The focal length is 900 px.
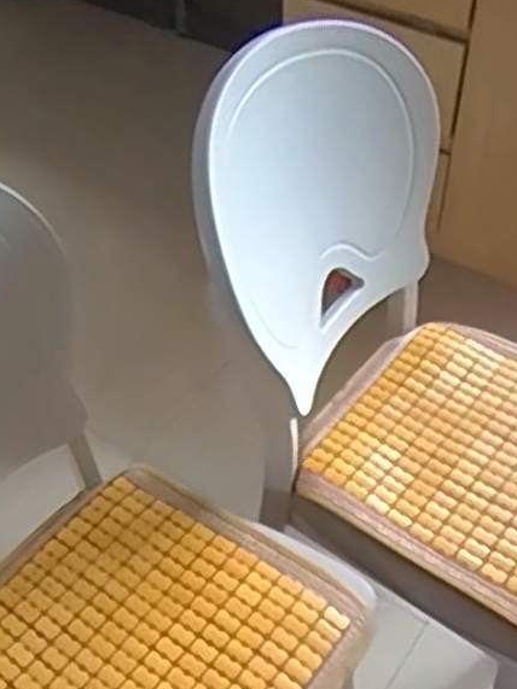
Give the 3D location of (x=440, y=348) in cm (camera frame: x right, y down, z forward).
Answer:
(25.6, 0.6, 126.5)

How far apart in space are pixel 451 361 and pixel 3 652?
686 millimetres

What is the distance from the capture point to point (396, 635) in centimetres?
143.8

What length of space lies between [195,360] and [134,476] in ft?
2.37

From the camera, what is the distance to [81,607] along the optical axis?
976mm

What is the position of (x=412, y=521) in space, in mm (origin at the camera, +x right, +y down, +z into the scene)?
(182, 210, 1058)

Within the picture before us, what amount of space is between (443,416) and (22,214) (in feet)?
1.96

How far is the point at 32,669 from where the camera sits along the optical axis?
92.5 cm

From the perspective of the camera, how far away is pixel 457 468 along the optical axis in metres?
1.12

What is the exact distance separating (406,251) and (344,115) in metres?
0.22

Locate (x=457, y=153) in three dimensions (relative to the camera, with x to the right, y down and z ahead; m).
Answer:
(0.413, -0.394, 1.879)

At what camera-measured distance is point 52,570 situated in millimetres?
1005

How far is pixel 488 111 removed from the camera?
179.9 centimetres

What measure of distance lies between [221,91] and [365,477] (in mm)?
491

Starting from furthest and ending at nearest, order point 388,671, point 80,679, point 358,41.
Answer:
point 388,671
point 358,41
point 80,679

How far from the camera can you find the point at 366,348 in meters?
1.26

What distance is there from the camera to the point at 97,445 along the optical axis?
5.916ft

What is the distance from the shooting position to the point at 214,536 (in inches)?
40.99

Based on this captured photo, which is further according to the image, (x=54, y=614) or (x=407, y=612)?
(x=407, y=612)

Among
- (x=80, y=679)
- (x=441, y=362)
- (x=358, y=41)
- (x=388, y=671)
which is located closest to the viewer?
(x=80, y=679)

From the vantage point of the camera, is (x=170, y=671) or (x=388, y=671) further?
(x=388, y=671)
